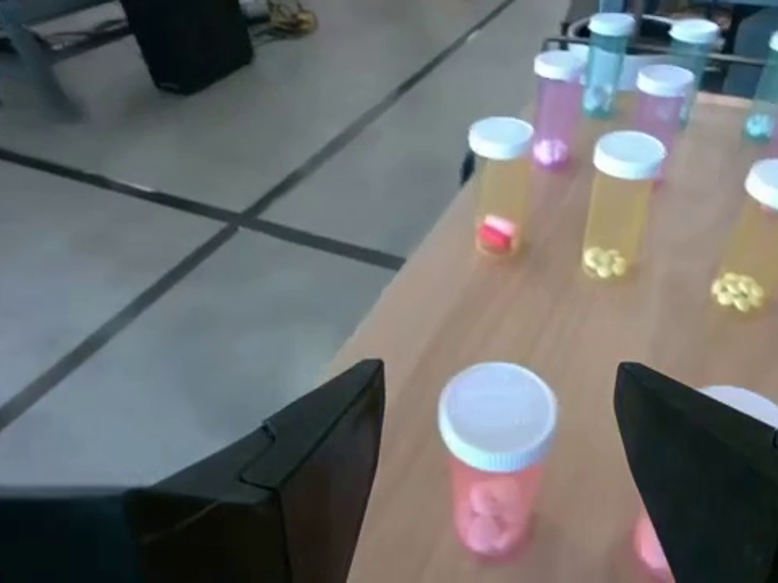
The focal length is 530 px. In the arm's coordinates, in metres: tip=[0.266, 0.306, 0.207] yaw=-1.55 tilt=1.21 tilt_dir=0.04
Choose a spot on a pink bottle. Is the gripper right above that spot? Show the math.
Pink bottle: pixel (493, 459)
Where the gripper would land: (510, 424)
Error right in the image ~ -0.004 m
Error up in the image ~ -0.007 m
Image right, in the arm's axes = (cos(yaw), sin(yaw)) = (cos(-1.55), sin(-1.55)) = (0.021, -1.000)
Image up, in the arm's axes = (-sin(yaw), cos(yaw)) = (1.000, 0.021)
Move = error right * image right + error up * image up = -0.004 * (0.021, -1.000) + (-0.007) * (1.000, 0.021) = (-0.007, 0.004) m
Goal = tip + move = (0.266, 0.306) + (-0.007, 0.004) = (0.259, 0.310) m
Distance to move = sqrt((-0.007)**2 + 0.004**2) = 0.008 m
Lined up (within 0.02 m)? 0.008 < 0.02, so yes
